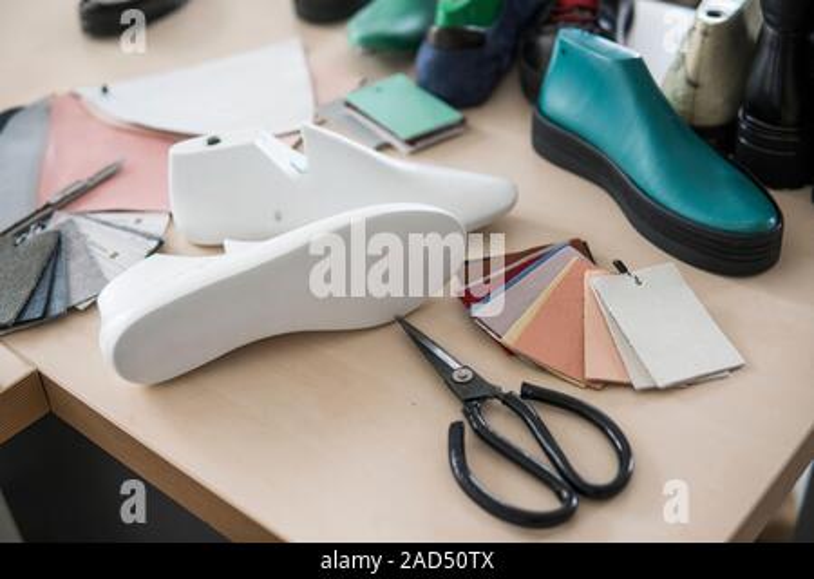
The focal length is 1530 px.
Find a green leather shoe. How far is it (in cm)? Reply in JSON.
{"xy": [652, 160], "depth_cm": 111.4}
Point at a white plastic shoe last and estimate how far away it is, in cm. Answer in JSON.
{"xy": [277, 288], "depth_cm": 100.2}
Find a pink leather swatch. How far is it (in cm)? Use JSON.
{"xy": [100, 151], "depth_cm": 124.4}
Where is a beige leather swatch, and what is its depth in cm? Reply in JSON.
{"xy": [559, 326], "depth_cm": 103.4}
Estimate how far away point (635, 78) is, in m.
1.126
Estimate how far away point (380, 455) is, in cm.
96.5
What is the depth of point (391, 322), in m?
1.061
